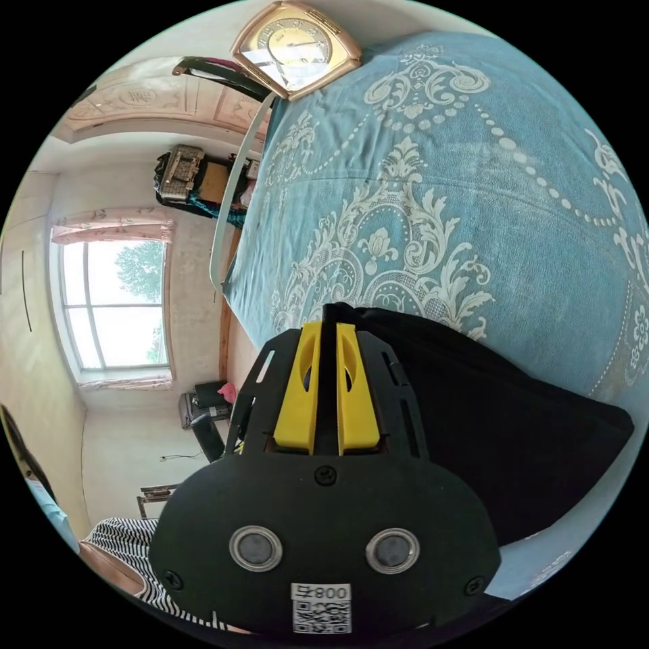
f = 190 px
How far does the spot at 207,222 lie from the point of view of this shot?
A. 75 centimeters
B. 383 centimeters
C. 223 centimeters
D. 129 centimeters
C

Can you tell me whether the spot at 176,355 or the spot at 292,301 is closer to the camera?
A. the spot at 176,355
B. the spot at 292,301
B

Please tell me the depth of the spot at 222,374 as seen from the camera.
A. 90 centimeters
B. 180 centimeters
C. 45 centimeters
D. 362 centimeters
D

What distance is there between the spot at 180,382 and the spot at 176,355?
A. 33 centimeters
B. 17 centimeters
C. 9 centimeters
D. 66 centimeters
D

